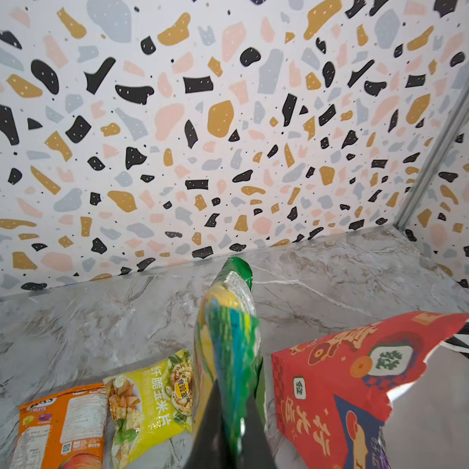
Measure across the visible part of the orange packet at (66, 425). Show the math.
Real span ≈ 12.4 cm
Edge pixels: (19, 425), (103, 425)
Apparent span = 103 - 19 = 84 px
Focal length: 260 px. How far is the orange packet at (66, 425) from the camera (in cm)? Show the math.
Distance from the camera = focal length · real span / apparent span = 260 · 12.4 / 84 = 38.4 cm
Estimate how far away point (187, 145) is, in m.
0.53
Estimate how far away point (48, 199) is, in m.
0.50
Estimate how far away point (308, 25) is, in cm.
46.9
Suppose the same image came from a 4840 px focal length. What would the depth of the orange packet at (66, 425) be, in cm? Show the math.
Distance from the camera = focal length · real span / apparent span = 4840 · 12.4 / 84 = 714.5 cm
